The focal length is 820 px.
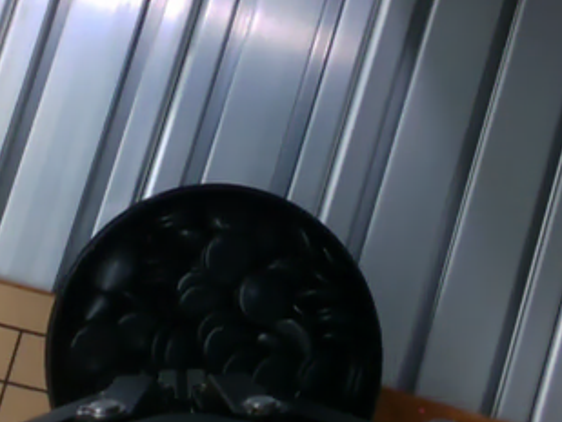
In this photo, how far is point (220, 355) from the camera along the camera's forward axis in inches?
12.86

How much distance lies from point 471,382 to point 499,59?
149 millimetres

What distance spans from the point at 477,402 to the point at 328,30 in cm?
18.3

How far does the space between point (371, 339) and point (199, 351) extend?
0.068 meters

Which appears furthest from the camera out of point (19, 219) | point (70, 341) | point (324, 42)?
point (324, 42)

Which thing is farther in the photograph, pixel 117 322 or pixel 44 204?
pixel 44 204

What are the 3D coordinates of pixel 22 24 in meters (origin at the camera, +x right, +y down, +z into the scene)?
(-0.115, -0.083, 0.353)

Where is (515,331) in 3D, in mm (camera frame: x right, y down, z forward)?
(106, 55, 394)

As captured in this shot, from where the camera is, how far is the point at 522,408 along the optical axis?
1.296ft

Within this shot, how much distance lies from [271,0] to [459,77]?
0.094 metres

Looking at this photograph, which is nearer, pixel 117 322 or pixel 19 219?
pixel 117 322

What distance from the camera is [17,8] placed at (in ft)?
1.157

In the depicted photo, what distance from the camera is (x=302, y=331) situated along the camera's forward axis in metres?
0.332

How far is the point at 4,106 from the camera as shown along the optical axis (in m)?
0.352

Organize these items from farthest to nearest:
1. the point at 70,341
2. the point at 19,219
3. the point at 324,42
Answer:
the point at 324,42, the point at 19,219, the point at 70,341

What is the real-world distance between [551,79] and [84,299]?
0.783 ft

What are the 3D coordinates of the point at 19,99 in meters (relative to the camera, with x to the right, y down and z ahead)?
(-0.116, -0.049, 0.353)

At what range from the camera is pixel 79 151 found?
1.174 feet

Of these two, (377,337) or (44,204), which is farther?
(44,204)

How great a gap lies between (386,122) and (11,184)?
17.2 centimetres

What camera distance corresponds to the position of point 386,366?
383mm

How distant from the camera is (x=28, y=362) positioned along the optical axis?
1.146 ft

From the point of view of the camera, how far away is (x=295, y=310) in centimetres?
33.2
